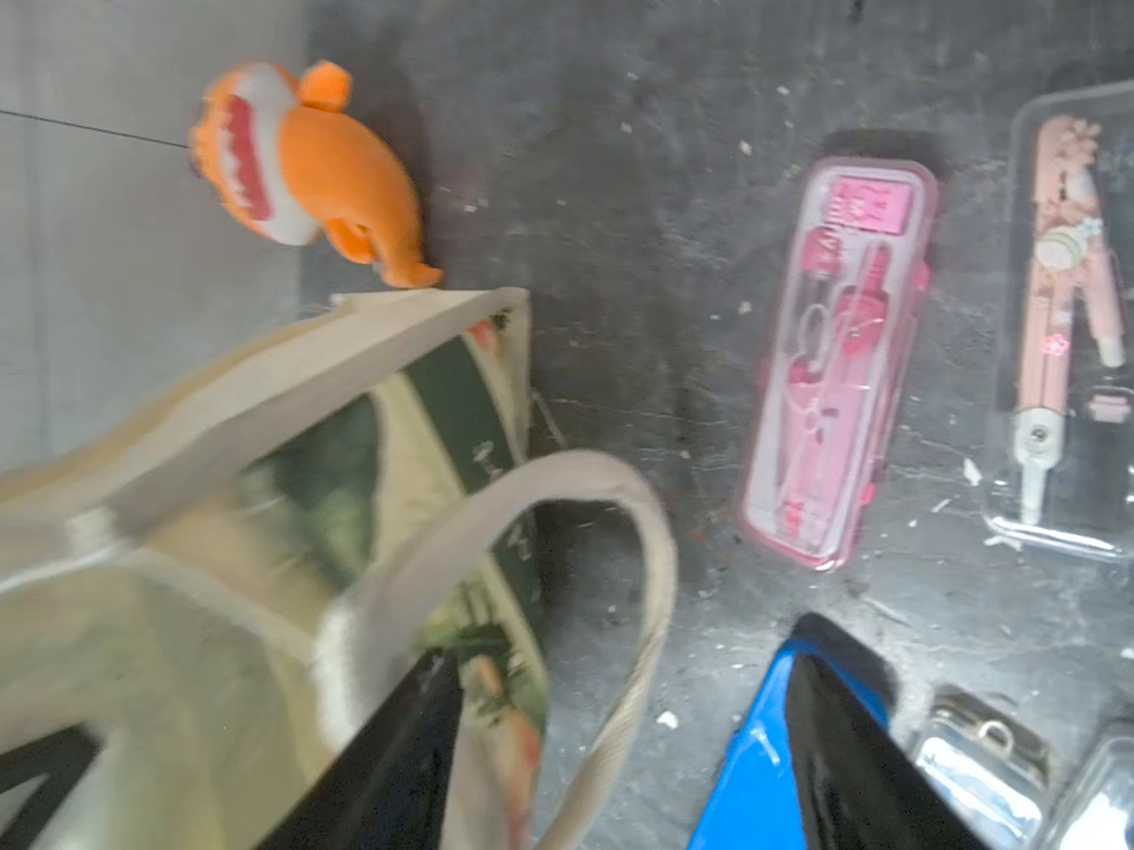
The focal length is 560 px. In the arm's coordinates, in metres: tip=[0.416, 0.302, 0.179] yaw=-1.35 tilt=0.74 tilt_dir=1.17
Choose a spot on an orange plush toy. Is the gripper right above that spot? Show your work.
Orange plush toy: pixel (303, 164)
Spot straight below the gripper: (877, 479)
Offset right in the image ~ -0.348 m
Offset up in the image ~ 0.155 m
Image right, in the arm's axes = (cos(yaw), sin(yaw)) = (cos(-1.35), sin(-1.35)) = (0.219, -0.976)
Image up, in the arm's axes = (-sin(yaw), cos(yaw)) = (0.976, 0.219)
Move = offset right * image right + offset up * image up = -0.348 * (0.219, -0.976) + 0.155 * (0.976, 0.219) = (0.075, 0.374) m
Target = tip + move = (0.416, 0.302) + (0.075, 0.374) = (0.491, 0.676) m
Length of the move = sqrt(0.075**2 + 0.374**2) = 0.381 m
Lined up (within 0.02 m)? 0.381 >= 0.02, so no
